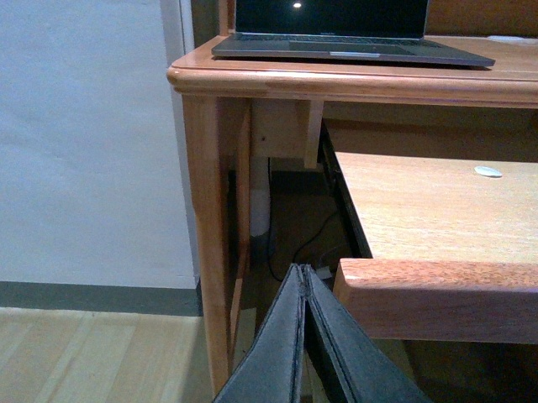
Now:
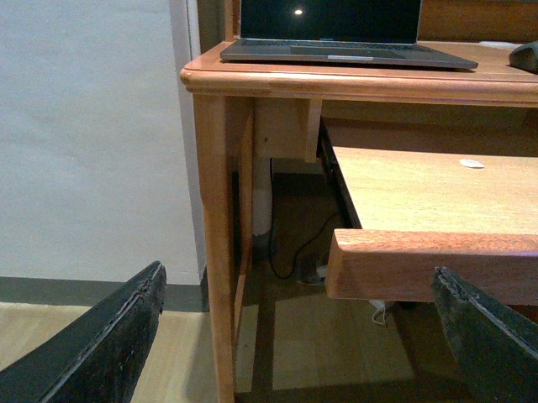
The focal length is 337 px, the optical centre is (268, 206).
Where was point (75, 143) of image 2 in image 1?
[63, 144]
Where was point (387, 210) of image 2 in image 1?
[399, 229]
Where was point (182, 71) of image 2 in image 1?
[170, 70]
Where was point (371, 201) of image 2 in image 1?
[379, 217]
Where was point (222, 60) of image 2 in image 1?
[214, 57]
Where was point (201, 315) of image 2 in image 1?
[197, 319]
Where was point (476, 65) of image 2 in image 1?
[493, 62]
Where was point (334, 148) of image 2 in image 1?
[338, 154]
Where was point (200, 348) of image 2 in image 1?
[196, 353]
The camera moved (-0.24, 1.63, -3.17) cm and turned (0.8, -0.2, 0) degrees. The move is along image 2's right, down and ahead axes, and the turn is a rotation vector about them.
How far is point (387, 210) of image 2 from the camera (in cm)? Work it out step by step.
Match in image 1: (399, 229)
Lens distortion: small
Without the rotation = (399, 229) rotated by (-0.8, 0.2, 0) degrees = (400, 234)
Disparity in y = 234 − 210 = 24 px
Pixels from centre = 234 − 206 = 28 px
Depth = (focal length × move down − pixels from centre × move ahead) / disparity = (337 × 1.63 − 28 × (-3.17)) / 24 = (549.31 − (-88.76)) / 24 = 638.07 / 24 = 26.6 cm
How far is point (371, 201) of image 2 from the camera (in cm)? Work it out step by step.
Match in image 1: (379, 217)
Lens distortion: small
Without the rotation = (379, 217) rotated by (-0.8, 0.2, 0) degrees = (380, 222)
Disparity in y = 222 − 201 = 21 px
Pixels from centre = 222 − 206 = 16 px
Depth = (focal length × move down − pixels from centre × move ahead) / disparity = (337 × 1.63 − 16 × (-3.17)) / 21 = (549.31 − (-50.72)) / 21 = 600.03 / 21 = 28.6 cm
